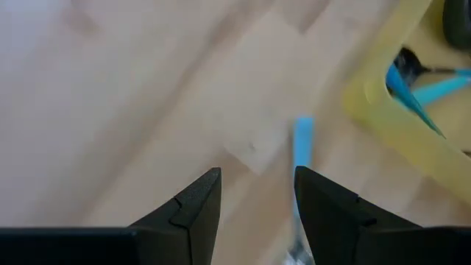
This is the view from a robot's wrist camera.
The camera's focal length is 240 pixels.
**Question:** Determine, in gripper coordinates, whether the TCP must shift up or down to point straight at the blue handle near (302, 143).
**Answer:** Down.

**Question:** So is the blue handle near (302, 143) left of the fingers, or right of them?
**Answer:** Right.

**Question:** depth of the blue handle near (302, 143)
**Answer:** ~0.205 m.

